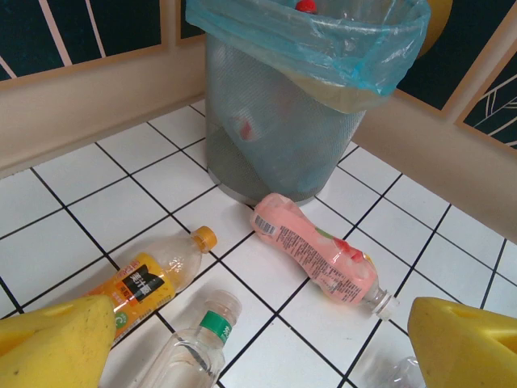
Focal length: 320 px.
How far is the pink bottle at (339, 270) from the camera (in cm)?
37.4
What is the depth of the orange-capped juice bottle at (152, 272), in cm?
34.3
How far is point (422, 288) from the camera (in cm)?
44.5
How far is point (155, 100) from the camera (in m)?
0.627
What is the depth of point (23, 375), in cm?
6.0
